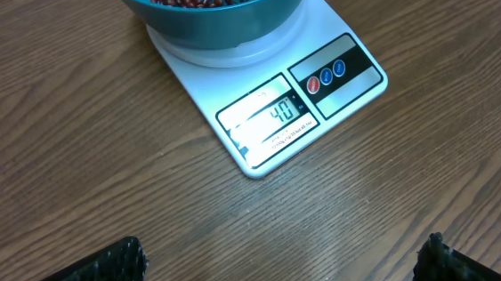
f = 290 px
tcp to the white scale at pixel (276, 88) along the approach axis, how far
[a] 4.4 cm
[b] 17.1 cm
[c] 10.9 cm
[d] 6.9 cm
Answer: [b]
tcp to the blue bowl at pixel (206, 28) along the approach axis, how far
[a] 3.3 cm
[b] 6.5 cm
[c] 12.8 cm
[d] 25.4 cm
Answer: [c]
Are the gripper and the blue bowl at pixel (206, 28) aligned to within 4 cm?
[a] Yes
[b] No
Answer: [b]
Before approaching the white scale at pixel (276, 88), how far must I move horizontally and vertically to be lined up?
Answer: Left: 0.8 cm / up: 1.3 cm
